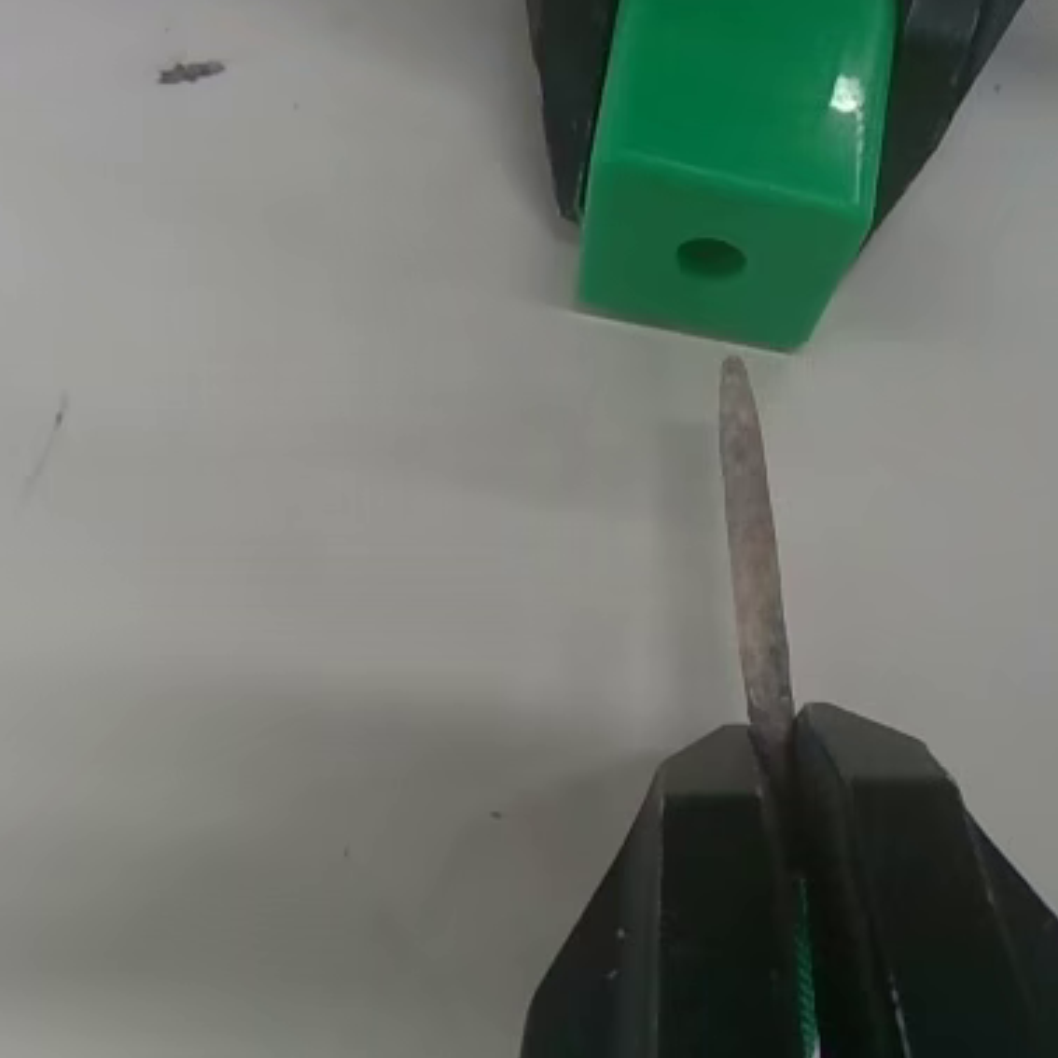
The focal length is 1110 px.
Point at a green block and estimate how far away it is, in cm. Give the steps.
Pixel: (731, 177)
Endpoints: (596, 138), (877, 170)
Size in the image = √((877 - 596)² + (170 - 138)²) = 283 px
Physical size ≈ 2.7 cm
Distance = focal length × physical size / size in the image = 1110 × 2.7 / 283 = 10.6 cm
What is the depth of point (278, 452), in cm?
12.2
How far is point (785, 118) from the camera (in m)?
0.105
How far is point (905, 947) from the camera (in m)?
0.065
